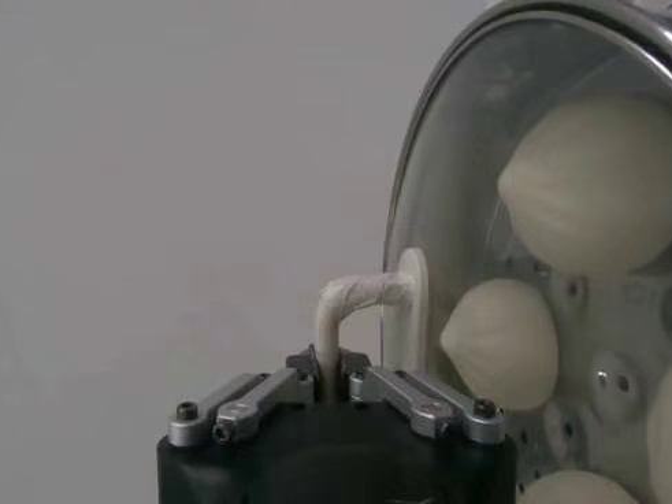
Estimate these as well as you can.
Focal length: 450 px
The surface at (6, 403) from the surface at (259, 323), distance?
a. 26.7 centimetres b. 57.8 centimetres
a.
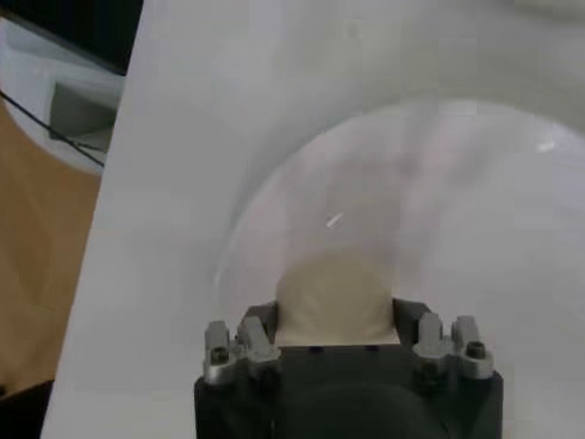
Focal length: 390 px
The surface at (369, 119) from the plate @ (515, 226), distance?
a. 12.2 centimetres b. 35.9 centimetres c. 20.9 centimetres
a.
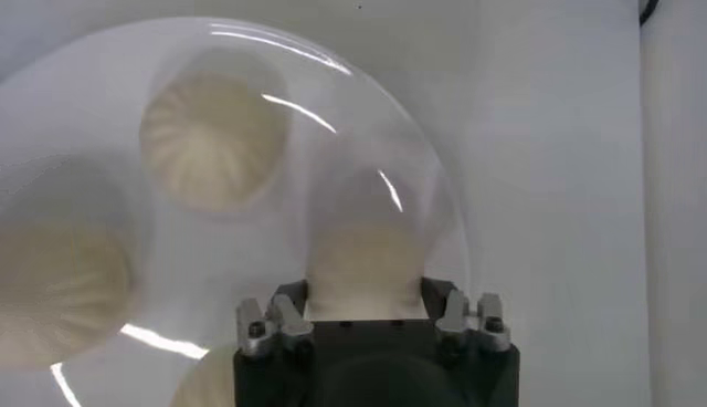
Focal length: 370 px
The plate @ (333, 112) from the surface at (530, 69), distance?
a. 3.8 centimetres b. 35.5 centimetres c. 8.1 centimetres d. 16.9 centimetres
d.
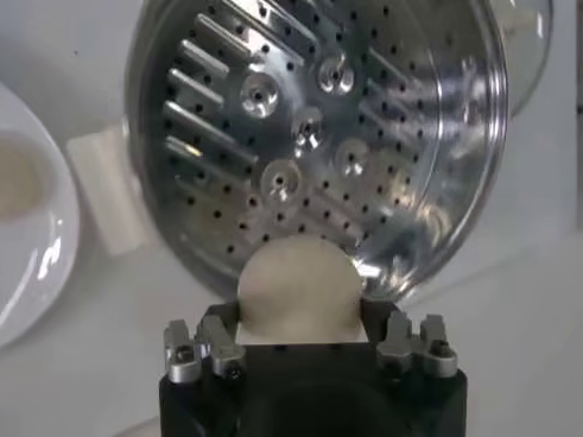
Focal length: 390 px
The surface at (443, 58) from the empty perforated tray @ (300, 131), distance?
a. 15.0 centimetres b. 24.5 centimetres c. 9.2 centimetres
a.
